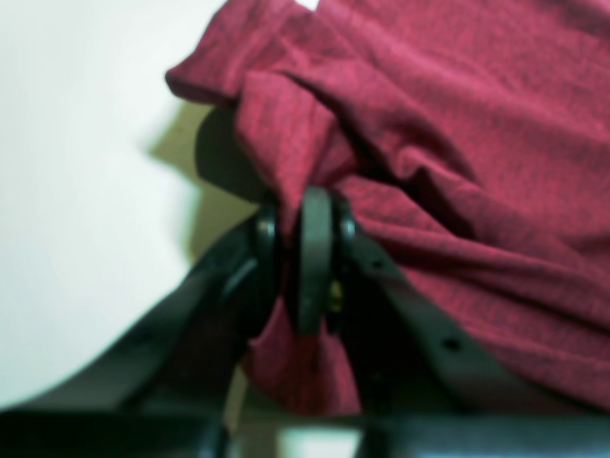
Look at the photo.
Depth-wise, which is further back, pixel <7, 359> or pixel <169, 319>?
Pixel <7, 359>.
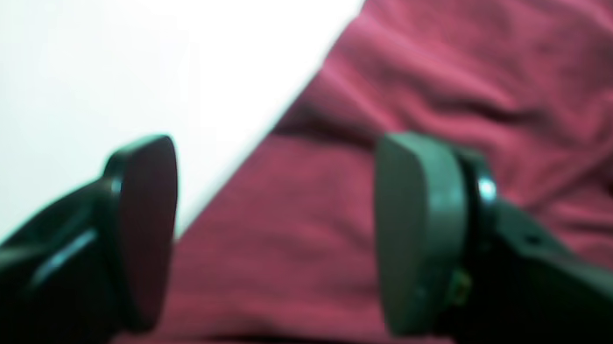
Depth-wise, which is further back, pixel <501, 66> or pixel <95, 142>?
Pixel <501, 66>.
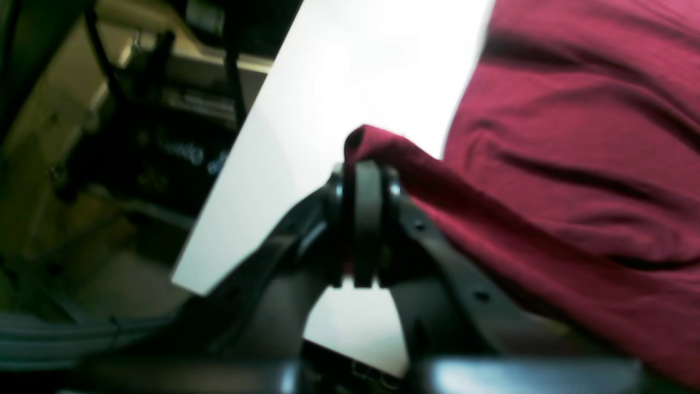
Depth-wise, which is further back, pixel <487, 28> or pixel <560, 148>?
Pixel <487, 28>.
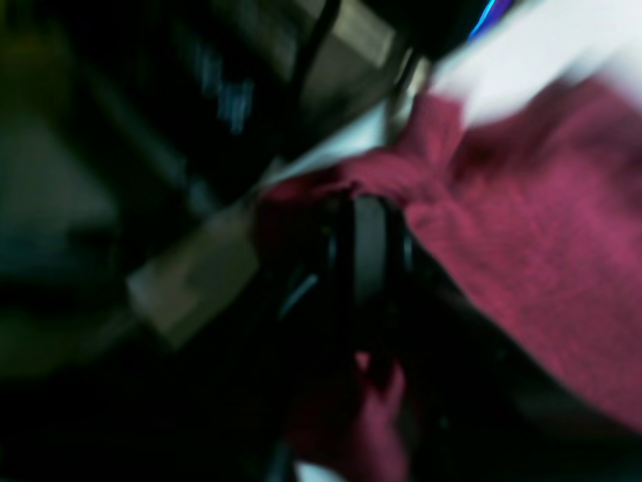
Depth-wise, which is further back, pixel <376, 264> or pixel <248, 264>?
Pixel <248, 264>.
